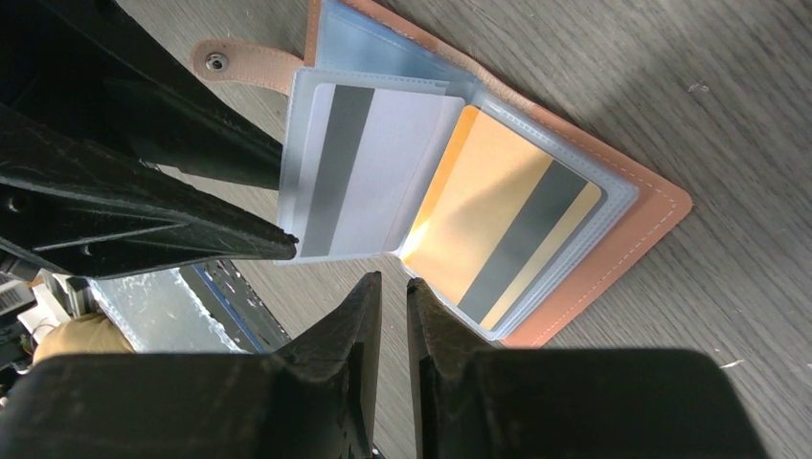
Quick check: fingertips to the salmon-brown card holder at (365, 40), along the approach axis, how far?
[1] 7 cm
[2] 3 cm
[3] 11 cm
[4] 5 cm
[1]
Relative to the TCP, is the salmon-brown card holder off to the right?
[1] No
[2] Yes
[1]
